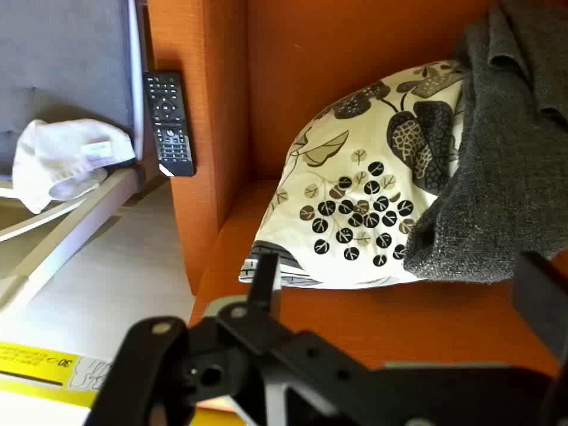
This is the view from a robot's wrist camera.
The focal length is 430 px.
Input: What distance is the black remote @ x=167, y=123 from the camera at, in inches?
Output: 25.4 inches.
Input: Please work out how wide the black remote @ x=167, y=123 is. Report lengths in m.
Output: 0.055 meters.
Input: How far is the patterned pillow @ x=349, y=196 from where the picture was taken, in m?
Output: 0.564 meters.
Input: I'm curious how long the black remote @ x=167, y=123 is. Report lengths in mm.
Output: 159 millimeters.
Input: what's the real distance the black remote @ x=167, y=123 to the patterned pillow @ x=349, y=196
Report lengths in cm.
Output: 29.9 centimeters.
